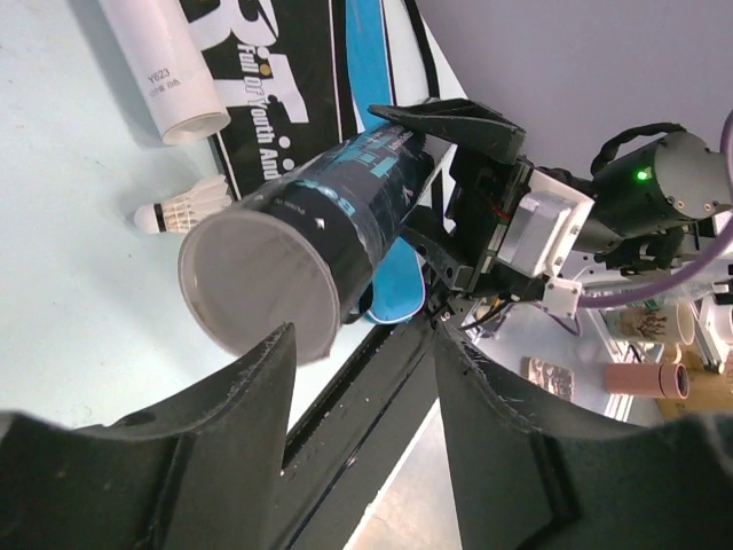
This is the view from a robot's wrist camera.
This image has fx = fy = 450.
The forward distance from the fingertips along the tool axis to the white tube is 31.4 cm.
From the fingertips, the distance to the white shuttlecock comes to 31.3 cm.
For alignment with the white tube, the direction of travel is left.
